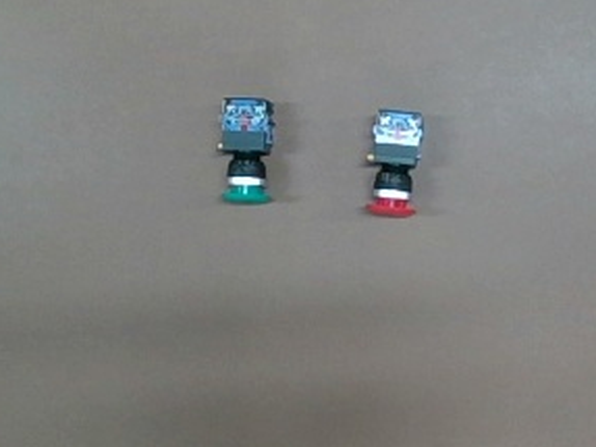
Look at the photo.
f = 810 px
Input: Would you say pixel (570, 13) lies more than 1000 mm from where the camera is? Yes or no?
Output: No
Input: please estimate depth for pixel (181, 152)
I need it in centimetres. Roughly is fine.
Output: 67 cm or so.
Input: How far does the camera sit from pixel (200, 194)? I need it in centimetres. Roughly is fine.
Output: The depth is 66 cm.
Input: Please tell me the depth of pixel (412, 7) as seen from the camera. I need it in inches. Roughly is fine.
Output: Roughly 24 in.
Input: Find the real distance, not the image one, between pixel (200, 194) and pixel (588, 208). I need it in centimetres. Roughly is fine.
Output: Somewhere around 31 cm.
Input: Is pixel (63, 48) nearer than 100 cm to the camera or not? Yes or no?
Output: Yes
